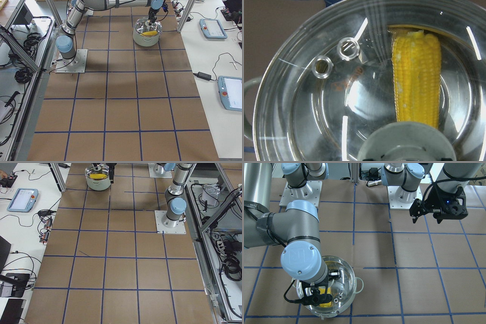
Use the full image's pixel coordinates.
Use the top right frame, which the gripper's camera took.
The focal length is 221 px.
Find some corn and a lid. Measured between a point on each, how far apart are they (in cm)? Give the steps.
Corn: pixel (415, 82), depth ≈ 21.9 cm
Lid: pixel (300, 134), depth ≈ 21.3 cm
Gap in the image plane ≈ 12.3 cm
Depth gap = 21.9 − 21.3 = 0.6 cm
Total distance = √(gap in the image plane² + depth gap²) = √(12.3² + 0.6²) = 12.3 cm
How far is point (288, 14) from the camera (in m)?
0.29
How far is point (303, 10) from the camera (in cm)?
29.0
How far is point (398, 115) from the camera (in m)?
0.24
